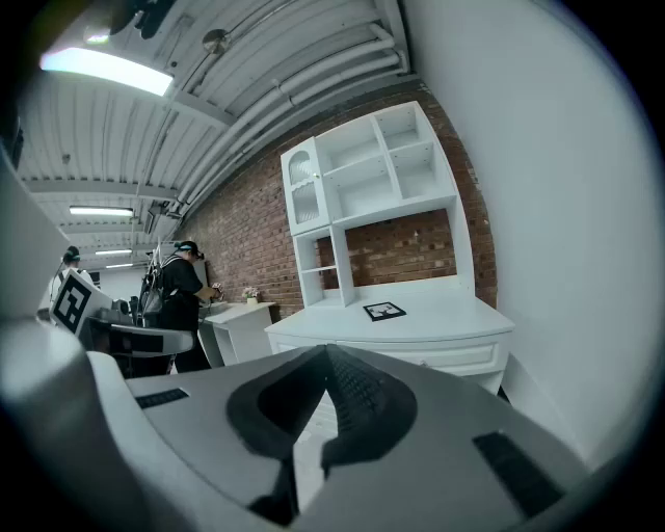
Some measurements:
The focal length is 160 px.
Operator: I need to know which of the surface at (339, 271) and the surface at (259, 343) is farther from the camera.
Robot: the surface at (259, 343)
Operator: How much distance separates the camera from the surface at (220, 148)?
Robot: 1.29 m
Operator: i need the depth for the surface at (304, 175)
Robot: 0.95 m
Operator: What is the true 3D distance from the surface at (314, 182) to the surface at (230, 307)?
Robot: 1.51 m
Operator: Let me know the depth of the surface at (314, 182).
Robot: 0.91 m
Operator: From the camera, how far is the surface at (235, 218)?
Robot: 1.79 m
Operator: How far away does the surface at (230, 307) sit from the point where this was shot?
Robot: 1.54 m
